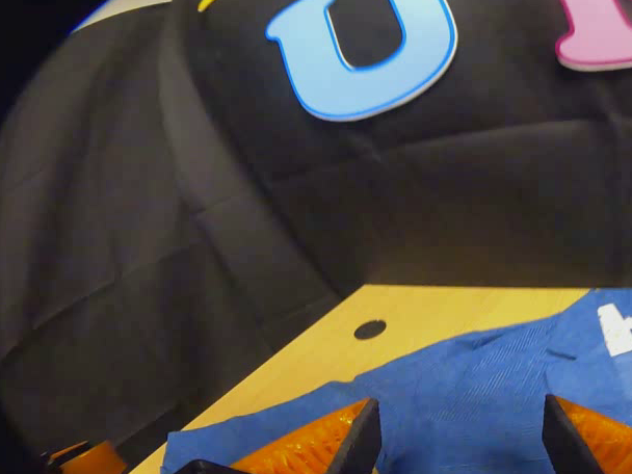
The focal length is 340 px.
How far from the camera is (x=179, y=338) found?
0.783 m

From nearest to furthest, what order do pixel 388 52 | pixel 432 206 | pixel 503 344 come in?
pixel 503 344
pixel 388 52
pixel 432 206

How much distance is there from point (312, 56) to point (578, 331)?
22.18 inches

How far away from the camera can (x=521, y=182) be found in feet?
1.095

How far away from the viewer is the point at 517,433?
0.572 feet

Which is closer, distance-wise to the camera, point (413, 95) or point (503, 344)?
point (503, 344)

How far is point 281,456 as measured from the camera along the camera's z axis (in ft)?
0.315

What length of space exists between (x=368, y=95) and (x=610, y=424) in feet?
1.530

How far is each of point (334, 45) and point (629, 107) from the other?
39.7 cm

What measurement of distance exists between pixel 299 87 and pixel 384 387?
19.57 inches

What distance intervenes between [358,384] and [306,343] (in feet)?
0.620

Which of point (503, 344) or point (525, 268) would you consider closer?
point (503, 344)

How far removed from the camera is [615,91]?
20.3 cm

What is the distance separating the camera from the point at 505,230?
0.381 metres

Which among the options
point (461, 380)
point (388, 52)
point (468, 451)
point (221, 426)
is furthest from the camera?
point (388, 52)

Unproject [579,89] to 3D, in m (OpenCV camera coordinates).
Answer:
(0.241, -0.191, 0.233)

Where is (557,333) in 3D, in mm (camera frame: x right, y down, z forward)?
(252, 116, 270)

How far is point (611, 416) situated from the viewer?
13.6cm

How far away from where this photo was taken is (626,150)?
22.1cm

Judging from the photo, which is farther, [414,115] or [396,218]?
[396,218]

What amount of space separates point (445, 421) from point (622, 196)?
332 mm

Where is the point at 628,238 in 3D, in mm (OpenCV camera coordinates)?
(349, -12, 257)

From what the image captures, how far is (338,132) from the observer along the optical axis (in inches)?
19.41
